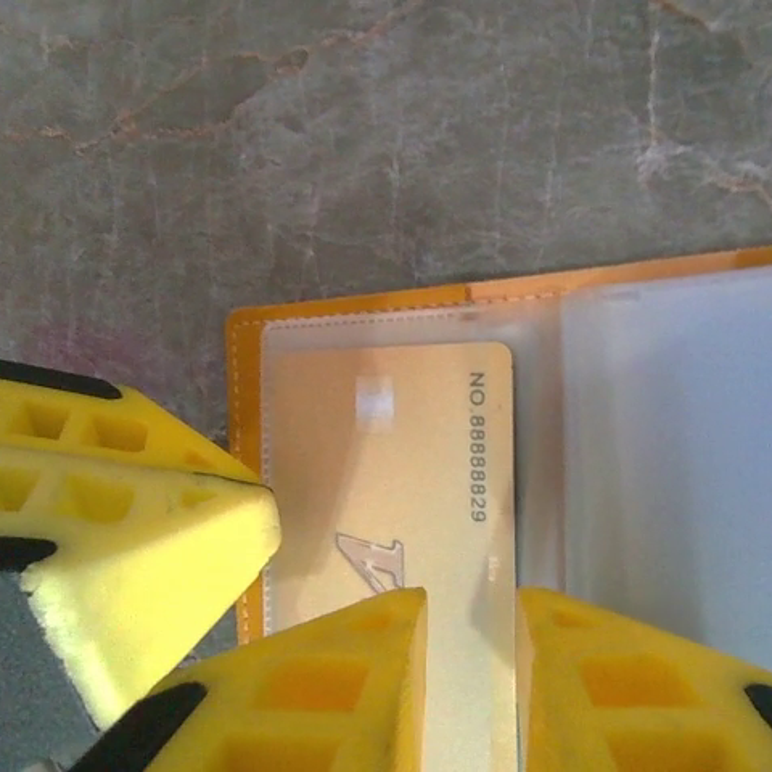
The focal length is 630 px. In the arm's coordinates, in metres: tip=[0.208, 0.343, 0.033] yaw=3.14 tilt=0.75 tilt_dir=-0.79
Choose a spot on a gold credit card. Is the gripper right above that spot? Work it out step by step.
Gold credit card: at (417, 483)
Going straight down, the gripper lands at: (511, 598)
Error right in the picture ~ -0.018 m
Error up in the picture ~ 0.018 m
Picture right, in the arm's axes = (cos(yaw), sin(yaw)) = (cos(3.14), sin(3.14)) = (-1.000, 0.002)
Picture up, in the arm's axes = (-sin(yaw), cos(yaw)) = (-0.002, -1.000)
Move = error right * picture right + error up * picture up = -0.018 * (-1.000, 0.002) + 0.018 * (-0.002, -1.000) = (0.018, -0.018) m
Target = tip + move = (0.208, 0.343) + (0.018, -0.018) = (0.226, 0.325) m
Distance to move = sqrt(0.018**2 + (-0.018)**2) = 0.025 m
Lined up (within 0.02 m)? 0.025 >= 0.02, so no
